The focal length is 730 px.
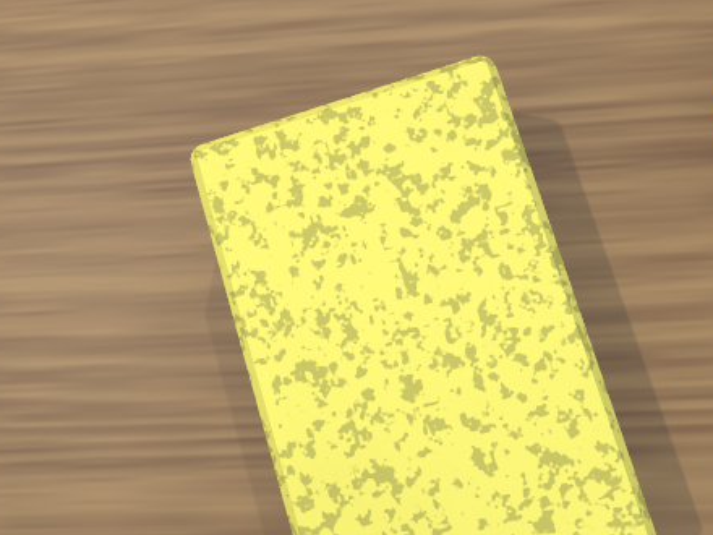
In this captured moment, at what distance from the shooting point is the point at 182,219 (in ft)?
0.616

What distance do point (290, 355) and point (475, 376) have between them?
37 millimetres

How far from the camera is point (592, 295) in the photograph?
0.178m

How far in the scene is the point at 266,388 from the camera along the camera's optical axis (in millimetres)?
147

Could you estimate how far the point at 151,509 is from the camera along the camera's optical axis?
0.595 feet

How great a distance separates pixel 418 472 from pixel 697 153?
10.5cm

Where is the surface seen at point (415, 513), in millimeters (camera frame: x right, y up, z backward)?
(11, -47, -142)

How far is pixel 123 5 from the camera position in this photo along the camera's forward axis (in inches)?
7.67

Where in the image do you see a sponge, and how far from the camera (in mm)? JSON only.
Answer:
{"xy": [418, 346], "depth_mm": 145}

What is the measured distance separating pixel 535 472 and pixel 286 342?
54 mm

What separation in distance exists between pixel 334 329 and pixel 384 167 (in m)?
0.034

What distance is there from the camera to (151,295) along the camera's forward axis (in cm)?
18.7

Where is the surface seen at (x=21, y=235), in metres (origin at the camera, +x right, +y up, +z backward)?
(-0.088, 0.008, -0.191)

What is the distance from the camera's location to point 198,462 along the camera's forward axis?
0.182m

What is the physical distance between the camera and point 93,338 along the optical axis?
0.187m
